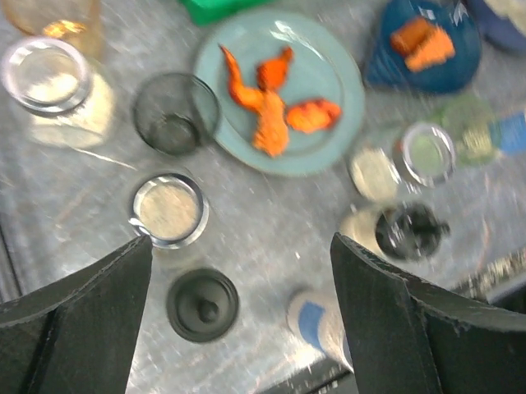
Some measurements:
What depth would a depth sensor at the camera report for the silver lid at (21, 61)?
1) 29.7 centimeters 2) 53.1 centimeters
Answer: 1
How wide should I open the fingers to get around the silver lid at (21, 61)?
1) 10.7 centimeters 2) 7.3 centimeters 3) 4.9 centimeters 4) 3.3 centimeters
Answer: 2
Estimate depth: the jar at (57, 85).
1) 49.3 centimeters 2) 30.4 centimeters
Answer: 2
Let me check the distance from the silver lid at (21, 61) to the jar at (57, 85).
1) 5.0 centimeters 2) 3.4 centimeters
Answer: 2
